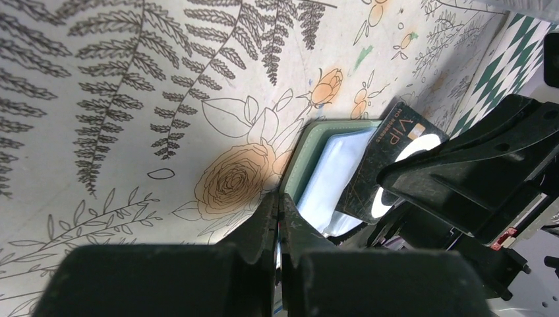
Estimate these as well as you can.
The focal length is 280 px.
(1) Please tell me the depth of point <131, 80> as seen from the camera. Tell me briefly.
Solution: Point <131, 80> has a depth from the camera of 7.0 cm.
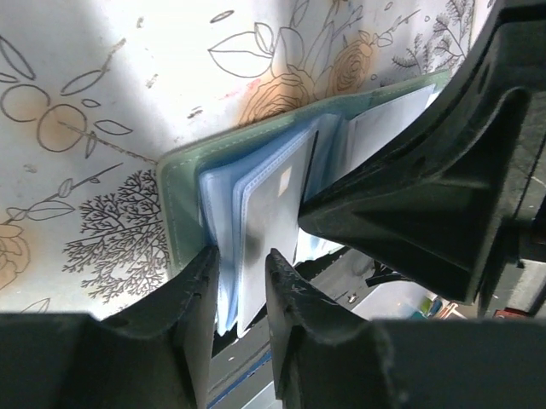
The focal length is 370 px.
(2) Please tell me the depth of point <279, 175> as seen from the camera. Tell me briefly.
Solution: Point <279, 175> has a depth from the camera of 14.5 cm.
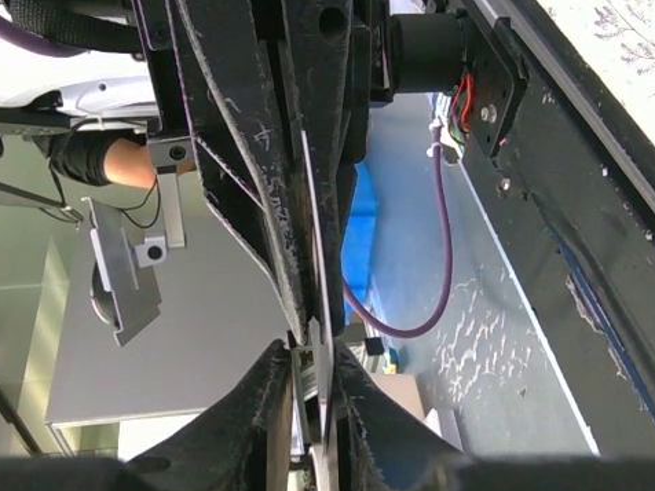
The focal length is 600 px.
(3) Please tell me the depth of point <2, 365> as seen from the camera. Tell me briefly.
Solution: Point <2, 365> has a depth from the camera of 394.8 cm.
